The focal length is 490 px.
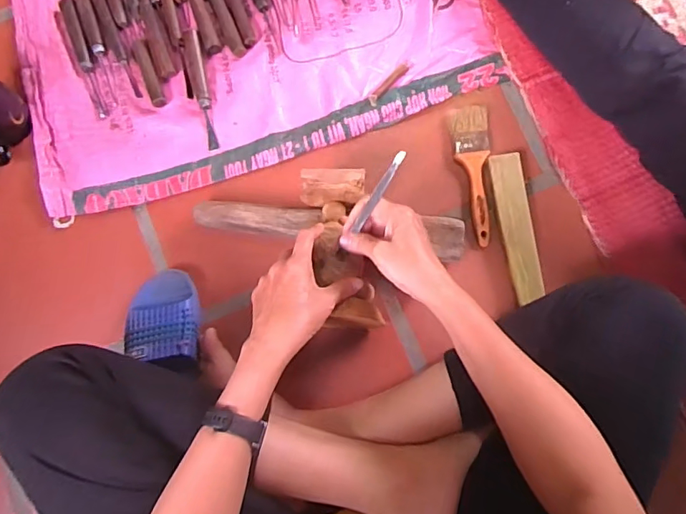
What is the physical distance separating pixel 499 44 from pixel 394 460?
534 mm

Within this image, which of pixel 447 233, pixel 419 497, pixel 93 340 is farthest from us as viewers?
pixel 93 340

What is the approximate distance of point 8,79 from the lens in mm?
690

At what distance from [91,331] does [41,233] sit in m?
0.143

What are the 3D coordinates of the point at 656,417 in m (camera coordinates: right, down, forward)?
(0.293, 0.150, 0.460)

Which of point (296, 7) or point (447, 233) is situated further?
point (296, 7)

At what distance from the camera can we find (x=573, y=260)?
2.004 feet

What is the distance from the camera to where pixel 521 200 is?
61.0 centimetres

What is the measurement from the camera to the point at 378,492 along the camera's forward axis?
19.78 inches

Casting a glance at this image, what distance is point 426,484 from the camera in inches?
19.62

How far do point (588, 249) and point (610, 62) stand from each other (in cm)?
21.9

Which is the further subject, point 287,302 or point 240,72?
point 240,72

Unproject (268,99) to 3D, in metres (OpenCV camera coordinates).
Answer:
(-0.099, -0.210, 0.660)

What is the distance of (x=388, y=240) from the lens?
493mm

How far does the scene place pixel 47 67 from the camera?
2.180 ft

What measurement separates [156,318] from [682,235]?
0.643m

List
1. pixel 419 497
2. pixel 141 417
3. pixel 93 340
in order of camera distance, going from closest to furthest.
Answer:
1. pixel 141 417
2. pixel 419 497
3. pixel 93 340

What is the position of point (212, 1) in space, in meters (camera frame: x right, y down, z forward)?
(-0.179, -0.349, 0.676)

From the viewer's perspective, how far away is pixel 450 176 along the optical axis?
0.636 metres

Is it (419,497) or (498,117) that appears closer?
(419,497)

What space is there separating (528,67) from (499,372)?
1.374ft

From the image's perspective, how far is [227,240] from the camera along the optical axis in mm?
661

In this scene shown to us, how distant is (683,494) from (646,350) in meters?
0.248
